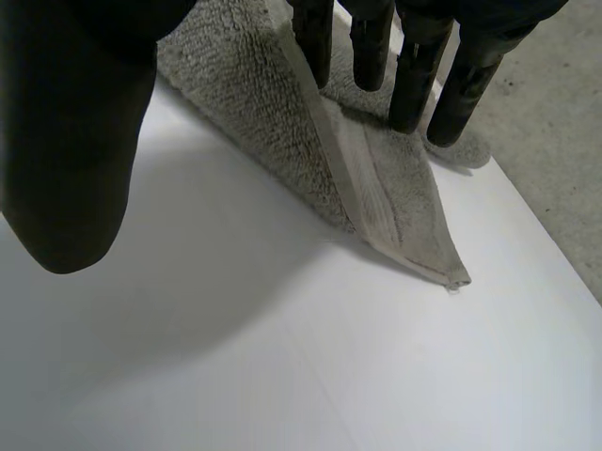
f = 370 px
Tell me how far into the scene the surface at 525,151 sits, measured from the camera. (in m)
0.550 meters
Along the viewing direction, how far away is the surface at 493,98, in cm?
56.0 centimeters
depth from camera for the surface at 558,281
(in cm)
47.1 centimeters
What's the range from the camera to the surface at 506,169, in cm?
57.3 centimeters
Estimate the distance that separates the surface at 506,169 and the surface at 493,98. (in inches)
4.4 inches
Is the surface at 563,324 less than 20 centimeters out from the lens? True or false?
false
